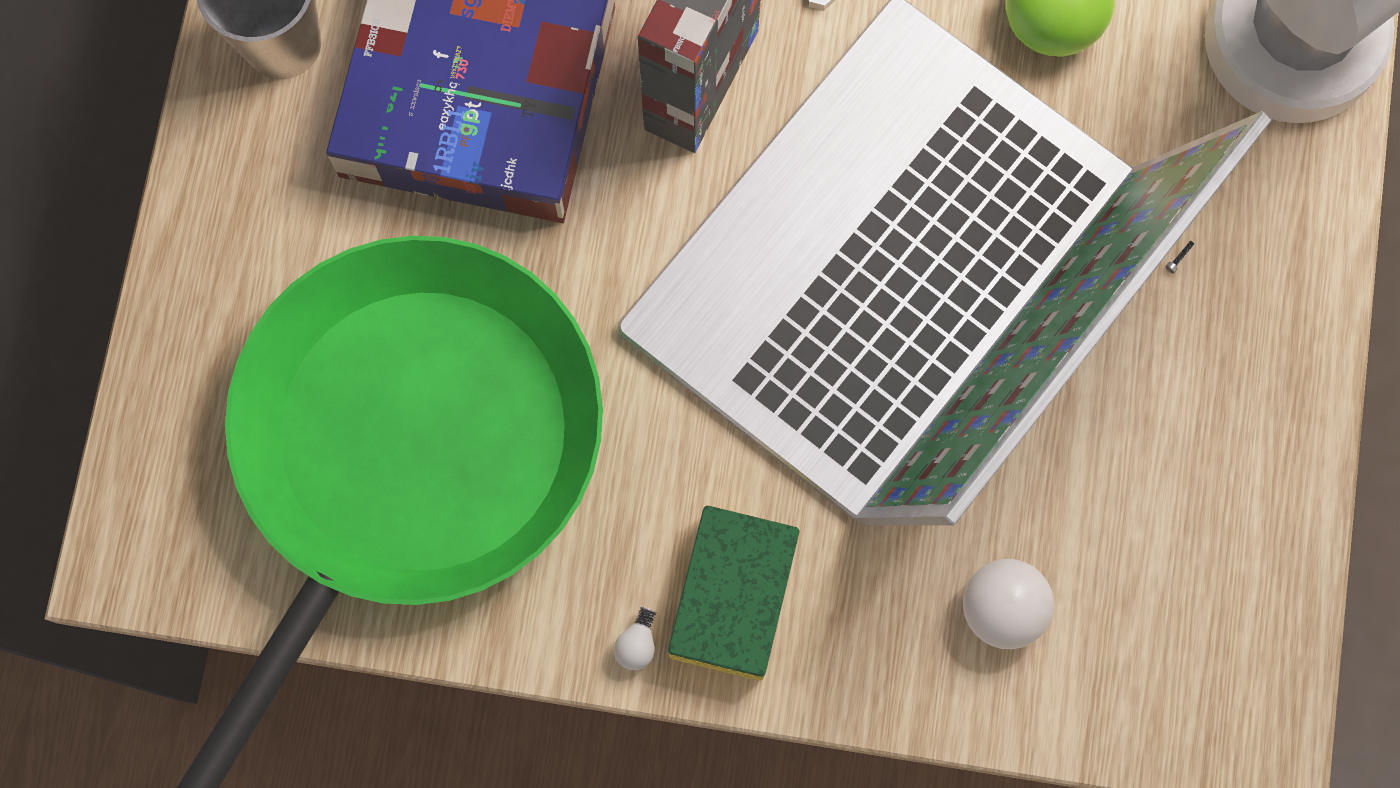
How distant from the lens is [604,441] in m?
1.327

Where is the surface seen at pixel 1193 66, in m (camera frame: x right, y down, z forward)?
(0.338, -0.225, 1.386)

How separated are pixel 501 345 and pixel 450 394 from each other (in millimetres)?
47

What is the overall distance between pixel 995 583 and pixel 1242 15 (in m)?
0.426

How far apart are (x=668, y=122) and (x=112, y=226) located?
0.591m

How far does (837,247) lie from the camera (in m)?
1.344

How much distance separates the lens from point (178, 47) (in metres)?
1.386

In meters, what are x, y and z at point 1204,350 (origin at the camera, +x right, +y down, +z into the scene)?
(0.335, -0.029, 1.342)

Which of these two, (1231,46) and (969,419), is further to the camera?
(1231,46)

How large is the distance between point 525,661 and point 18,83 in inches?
22.16

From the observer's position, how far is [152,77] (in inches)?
68.27

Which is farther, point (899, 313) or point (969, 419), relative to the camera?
point (899, 313)

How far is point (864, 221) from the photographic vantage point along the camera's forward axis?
1.347 m

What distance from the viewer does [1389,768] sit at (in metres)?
1.377

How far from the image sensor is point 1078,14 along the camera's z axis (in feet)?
4.358

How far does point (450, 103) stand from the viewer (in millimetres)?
1324
